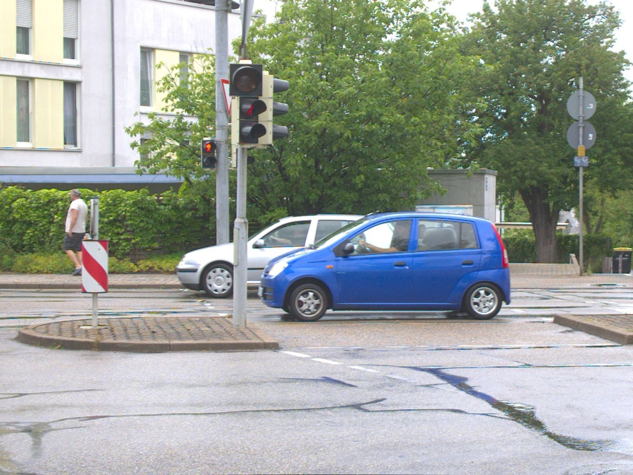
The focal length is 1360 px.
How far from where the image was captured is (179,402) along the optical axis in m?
11.2

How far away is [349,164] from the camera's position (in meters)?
28.3

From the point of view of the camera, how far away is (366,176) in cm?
2796

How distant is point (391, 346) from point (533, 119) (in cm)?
4162

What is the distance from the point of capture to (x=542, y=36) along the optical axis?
50896mm

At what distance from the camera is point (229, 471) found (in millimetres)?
8259

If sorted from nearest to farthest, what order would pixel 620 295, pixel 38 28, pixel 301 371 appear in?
1. pixel 301 371
2. pixel 620 295
3. pixel 38 28

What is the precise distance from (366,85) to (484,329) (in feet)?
40.9

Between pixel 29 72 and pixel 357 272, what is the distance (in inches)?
1066

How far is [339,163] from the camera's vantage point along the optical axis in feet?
94.5

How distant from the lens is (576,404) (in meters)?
11.1

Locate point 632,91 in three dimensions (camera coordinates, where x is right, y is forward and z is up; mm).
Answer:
(11954, 51328, 5505)

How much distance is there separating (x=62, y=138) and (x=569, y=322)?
28.9m

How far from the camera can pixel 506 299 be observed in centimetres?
1822

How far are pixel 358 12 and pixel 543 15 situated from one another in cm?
2383

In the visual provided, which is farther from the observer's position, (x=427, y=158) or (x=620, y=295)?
(x=427, y=158)

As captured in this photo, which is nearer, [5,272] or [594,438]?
[594,438]

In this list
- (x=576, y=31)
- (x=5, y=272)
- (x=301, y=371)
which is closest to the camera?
(x=301, y=371)

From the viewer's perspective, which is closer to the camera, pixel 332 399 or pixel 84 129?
pixel 332 399

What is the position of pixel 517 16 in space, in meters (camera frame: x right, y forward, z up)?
(7.59, 51.22, 8.32)

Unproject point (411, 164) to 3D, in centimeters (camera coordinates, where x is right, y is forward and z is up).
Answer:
(194, 2775, 149)

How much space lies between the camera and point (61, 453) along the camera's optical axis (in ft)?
29.0

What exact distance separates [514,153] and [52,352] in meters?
37.9
